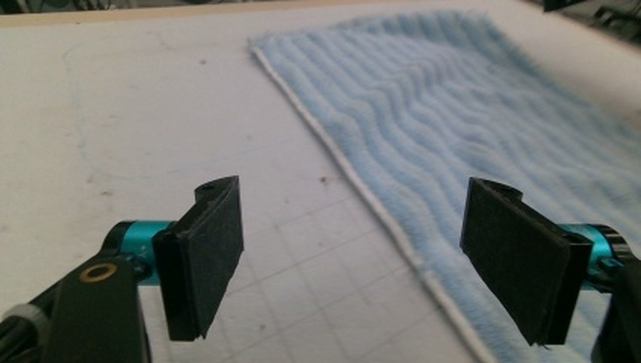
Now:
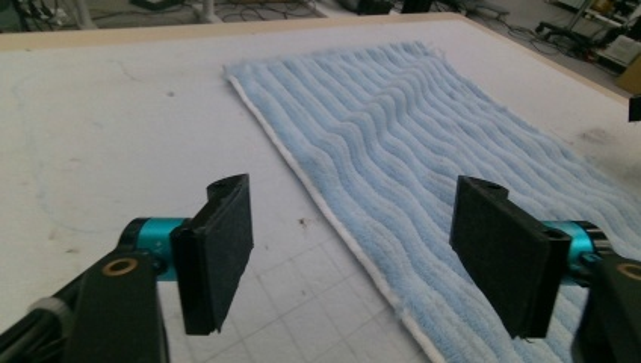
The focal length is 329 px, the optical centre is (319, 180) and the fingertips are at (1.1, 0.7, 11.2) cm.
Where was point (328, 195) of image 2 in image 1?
[353, 159]
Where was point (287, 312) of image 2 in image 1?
[304, 260]
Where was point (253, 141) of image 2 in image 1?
[278, 105]
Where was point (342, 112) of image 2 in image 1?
[368, 82]
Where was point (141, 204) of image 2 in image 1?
[169, 157]
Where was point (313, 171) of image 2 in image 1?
[338, 135]
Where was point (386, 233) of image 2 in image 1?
[412, 196]
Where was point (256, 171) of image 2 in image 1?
[280, 132]
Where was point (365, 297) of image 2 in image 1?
[384, 253]
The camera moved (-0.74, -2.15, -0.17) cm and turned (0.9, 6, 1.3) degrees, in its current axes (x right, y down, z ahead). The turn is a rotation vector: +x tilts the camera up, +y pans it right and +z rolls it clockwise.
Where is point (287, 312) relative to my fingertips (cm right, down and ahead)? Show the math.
In image 1: (304, 260)
Lens distortion: small
Corrected for the turn = (304, 260) rotated by (-0.9, -6, -1.3) degrees = (271, 267)
Parallax in y = 267 - 312 = -45 px
Pixels from centre = 267 - 180 = 87 px
Depth = (focal length * move down - pixels from centre * move ahead) / parallax = (329 * (-2.15) - 87 * (-0.17)) / (-45) = (-707.35 - (-14.79)) / (-45) = -692.56 / (-45) = 15.4 cm
Right of the camera = (x - centre x) * depth / focal length = (287 - 319) * 15.4 / 329 = -1.5 cm
Down from the camera = (y - centre y) * depth / focal length = (312 - 180) * 15.4 / 329 = 6.2 cm
From the fingertips = (right, down, depth) - fingertips = (-1.5, 6.2, 15.4) - (1.1, 0.7, 11.2) = (-2.6, 5.5, 4.2) cm
Between the fingers? no
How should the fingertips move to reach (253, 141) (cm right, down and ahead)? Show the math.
In image 1: (278, 105)
Lens distortion: small
Corrected for the turn = (278, 105) rotated by (-0.9, -6, -1.3) degrees = (241, 110)
Parallax in y = 110 - 141 = -31 px
Pixels from centre = 110 - 180 = -70 px
Depth = (focal length * move down - pixels from centre * move ahead) / parallax = (329 * (-2.15) - (-70) * (-0.17)) / (-31) = (-707.35 - 11.9) / (-31) = -719.25 / (-31) = 23.2 cm
Right of the camera = (x - centre x) * depth / focal length = (253 - 319) * 23.2 / 329 = -4.7 cm
Down from the camera = (y - centre y) * depth / focal length = (141 - 180) * 23.2 / 329 = -2.8 cm
From the fingertips = (right, down, depth) - fingertips = (-4.7, -2.8, 23.2) - (1.1, 0.7, 11.2) = (-5.8, -3.5, 12.0) cm
Between the fingers? no
